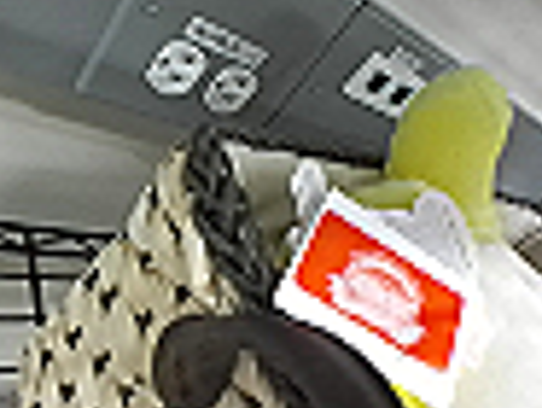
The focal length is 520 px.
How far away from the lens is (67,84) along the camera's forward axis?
0.290m

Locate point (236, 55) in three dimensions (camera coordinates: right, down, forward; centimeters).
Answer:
(-2.2, -9.1, 31.8)

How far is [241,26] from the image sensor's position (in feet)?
1.007

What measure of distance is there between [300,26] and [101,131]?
0.520 ft

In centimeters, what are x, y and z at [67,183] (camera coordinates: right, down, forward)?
(-15.7, -1.6, 39.3)

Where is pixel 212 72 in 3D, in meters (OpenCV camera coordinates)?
(-0.036, -0.081, 0.320)

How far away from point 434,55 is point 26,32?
0.277 m

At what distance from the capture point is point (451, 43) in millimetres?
457

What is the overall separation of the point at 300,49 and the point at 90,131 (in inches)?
6.23

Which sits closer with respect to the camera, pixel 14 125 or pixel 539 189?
pixel 14 125

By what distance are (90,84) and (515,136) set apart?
1.355 ft

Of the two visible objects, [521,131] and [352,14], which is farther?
[521,131]

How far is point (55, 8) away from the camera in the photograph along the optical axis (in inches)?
10.21

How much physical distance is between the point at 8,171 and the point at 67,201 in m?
0.053

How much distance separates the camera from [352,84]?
37.7 centimetres

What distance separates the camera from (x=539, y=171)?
58.9cm

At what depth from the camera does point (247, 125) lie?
363mm

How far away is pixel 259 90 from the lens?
0.346 meters

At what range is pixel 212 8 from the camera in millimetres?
291

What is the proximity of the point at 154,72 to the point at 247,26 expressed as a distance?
0.203 ft

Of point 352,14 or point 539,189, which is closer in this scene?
point 352,14
